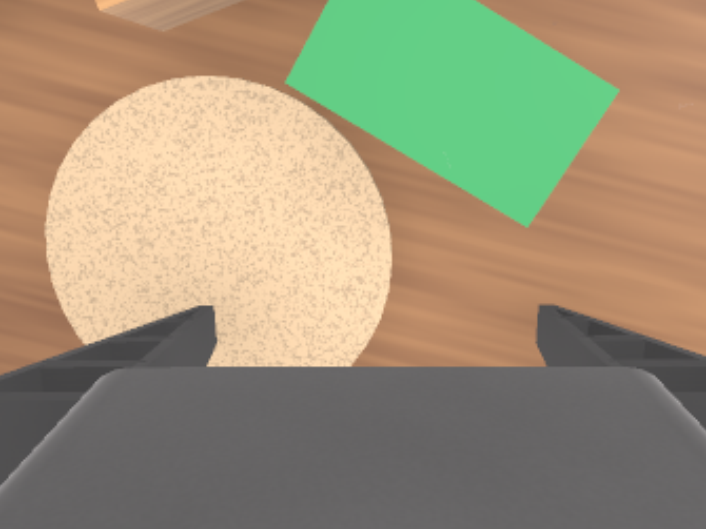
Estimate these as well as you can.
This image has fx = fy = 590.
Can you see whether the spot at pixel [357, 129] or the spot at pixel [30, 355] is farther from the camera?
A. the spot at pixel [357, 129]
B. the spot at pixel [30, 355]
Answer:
B.
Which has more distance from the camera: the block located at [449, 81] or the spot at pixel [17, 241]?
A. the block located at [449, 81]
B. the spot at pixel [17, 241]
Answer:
B.
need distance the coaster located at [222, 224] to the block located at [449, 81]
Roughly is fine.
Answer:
3 inches
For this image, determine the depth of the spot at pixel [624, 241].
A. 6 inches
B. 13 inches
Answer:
A.
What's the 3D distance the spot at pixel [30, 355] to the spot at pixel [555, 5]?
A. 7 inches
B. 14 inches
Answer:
A.
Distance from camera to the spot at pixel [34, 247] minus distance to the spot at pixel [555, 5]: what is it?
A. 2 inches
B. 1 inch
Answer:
B.
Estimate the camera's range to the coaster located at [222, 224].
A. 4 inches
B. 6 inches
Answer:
B.
